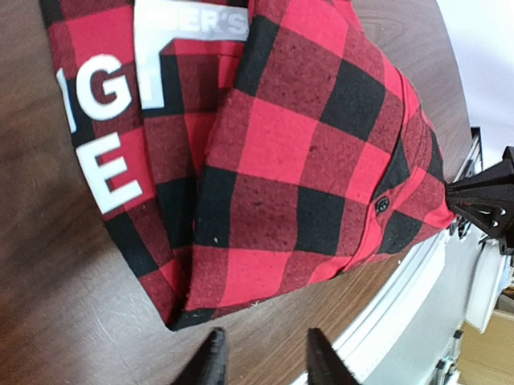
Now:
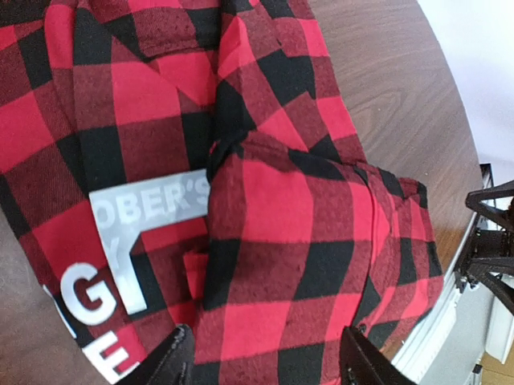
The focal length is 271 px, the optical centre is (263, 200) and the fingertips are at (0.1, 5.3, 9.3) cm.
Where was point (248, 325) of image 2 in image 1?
[272, 133]
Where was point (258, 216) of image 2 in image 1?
[298, 11]
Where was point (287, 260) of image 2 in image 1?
[320, 64]
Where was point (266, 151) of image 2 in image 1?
out of view
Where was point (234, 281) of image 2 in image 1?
[266, 70]
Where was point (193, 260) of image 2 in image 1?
[229, 46]
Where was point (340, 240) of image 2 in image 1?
[371, 75]
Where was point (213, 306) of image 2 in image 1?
[243, 88]
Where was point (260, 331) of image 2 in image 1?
[283, 148]
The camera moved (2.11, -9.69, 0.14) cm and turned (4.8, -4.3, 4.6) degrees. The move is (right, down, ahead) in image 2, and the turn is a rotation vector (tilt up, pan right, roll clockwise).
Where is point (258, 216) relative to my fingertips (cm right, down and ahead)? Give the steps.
In image 1: (298, 11)
Lens distortion: too large to triangulate
Depth by eye ≈ 12.4 cm
Right of the camera = (x - centre x) * depth / focal length = (258 - 263) * 12.4 / 271 = -0.2 cm
Down from the camera = (y - centre y) * depth / focal length = (216 - 200) * 12.4 / 271 = 0.7 cm
From the fingertips = (right, down, depth) - fingertips = (-0.2, 0.7, 12.4) - (0.1, 5.3, 9.3) = (-0.3, -4.6, 3.1) cm
Is that point where the fingertips would close? no
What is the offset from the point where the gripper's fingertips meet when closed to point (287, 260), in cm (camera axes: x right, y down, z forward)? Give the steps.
In image 1: (320, 64)
Lens distortion: too large to triangulate
Depth by eye ≈ 13.7 cm
Right of the camera = (x - centre x) * depth / focal length = (287 - 263) * 13.7 / 271 = 1.2 cm
Down from the camera = (y - centre y) * depth / focal length = (260 - 200) * 13.7 / 271 = 3.0 cm
From the fingertips = (right, down, depth) - fingertips = (1.2, 3.0, 13.7) - (0.1, 5.3, 9.3) = (1.1, -2.3, 4.4) cm
Is that point where the fingertips would close? no
